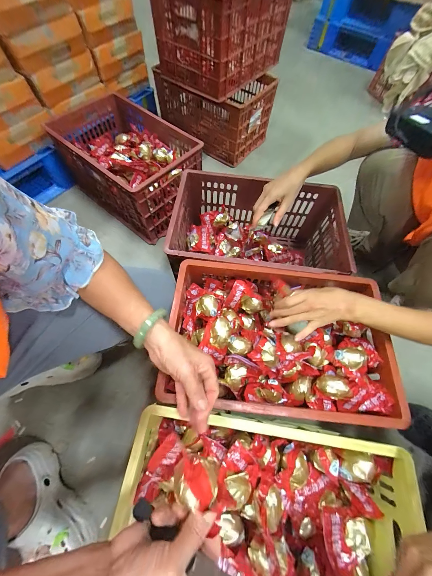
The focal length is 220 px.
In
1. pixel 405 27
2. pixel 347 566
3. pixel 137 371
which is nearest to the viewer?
pixel 347 566

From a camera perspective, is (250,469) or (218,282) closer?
(250,469)

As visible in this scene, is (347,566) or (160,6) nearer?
(347,566)

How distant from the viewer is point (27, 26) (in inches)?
23.32

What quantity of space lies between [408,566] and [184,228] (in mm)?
734

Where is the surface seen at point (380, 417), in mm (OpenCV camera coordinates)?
(293, 231, 389)

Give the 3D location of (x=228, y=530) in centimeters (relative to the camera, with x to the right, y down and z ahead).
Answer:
(2.2, 41.1, 36.9)

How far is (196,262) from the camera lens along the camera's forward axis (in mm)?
519

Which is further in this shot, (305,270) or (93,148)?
(93,148)

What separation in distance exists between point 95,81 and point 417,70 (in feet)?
5.08

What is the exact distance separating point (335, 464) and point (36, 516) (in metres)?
0.57

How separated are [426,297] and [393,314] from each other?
169 millimetres

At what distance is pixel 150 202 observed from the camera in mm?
703

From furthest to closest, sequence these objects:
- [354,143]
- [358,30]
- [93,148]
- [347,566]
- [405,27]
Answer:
[358,30] → [405,27] → [93,148] → [354,143] → [347,566]

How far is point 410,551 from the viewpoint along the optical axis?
0.24 meters

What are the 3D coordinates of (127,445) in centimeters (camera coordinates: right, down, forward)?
(-22.1, 39.5, 54.7)

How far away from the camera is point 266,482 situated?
0.37m

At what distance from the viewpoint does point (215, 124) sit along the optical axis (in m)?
0.95

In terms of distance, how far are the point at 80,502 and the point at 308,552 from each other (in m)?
0.48

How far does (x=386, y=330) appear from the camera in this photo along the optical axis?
412mm

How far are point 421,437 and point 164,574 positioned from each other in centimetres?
68.9

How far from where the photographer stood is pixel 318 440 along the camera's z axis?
0.37 meters

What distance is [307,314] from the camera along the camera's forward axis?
0.42 metres
